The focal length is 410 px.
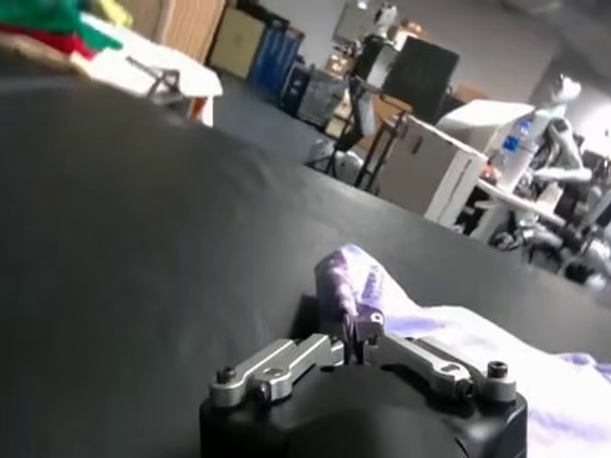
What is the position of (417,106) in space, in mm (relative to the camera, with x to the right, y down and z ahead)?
(588, -641, 2102)

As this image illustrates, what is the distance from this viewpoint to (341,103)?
5663 millimetres

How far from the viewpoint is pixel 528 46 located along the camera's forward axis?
18.417 feet

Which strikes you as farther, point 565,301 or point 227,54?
point 227,54

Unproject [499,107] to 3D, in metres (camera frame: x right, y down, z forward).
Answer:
(1.266, -0.790, 2.570)

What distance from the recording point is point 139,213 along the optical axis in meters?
0.302

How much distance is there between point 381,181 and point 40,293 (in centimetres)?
181.6

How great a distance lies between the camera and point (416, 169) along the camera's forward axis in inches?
60.99

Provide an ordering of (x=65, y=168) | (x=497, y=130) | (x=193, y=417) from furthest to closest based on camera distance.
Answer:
(x=497, y=130) → (x=65, y=168) → (x=193, y=417)

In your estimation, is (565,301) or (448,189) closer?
(565,301)

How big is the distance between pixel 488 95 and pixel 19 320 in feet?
22.310

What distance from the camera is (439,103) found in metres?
2.061

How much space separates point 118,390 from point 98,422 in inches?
0.64

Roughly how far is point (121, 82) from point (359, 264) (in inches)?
21.20

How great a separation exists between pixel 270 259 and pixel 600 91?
6756 mm

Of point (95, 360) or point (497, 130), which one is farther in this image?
point (497, 130)

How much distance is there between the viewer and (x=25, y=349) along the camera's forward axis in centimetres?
17.2

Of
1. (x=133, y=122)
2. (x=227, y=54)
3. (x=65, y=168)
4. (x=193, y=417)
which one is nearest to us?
(x=193, y=417)

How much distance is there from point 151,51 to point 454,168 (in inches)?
36.25

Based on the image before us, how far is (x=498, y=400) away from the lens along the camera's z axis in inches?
5.90

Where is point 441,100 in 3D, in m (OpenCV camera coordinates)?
(0.700, -0.663, 2.057)

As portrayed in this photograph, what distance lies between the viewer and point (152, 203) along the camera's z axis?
0.322 metres

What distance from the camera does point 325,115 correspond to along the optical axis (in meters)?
5.946
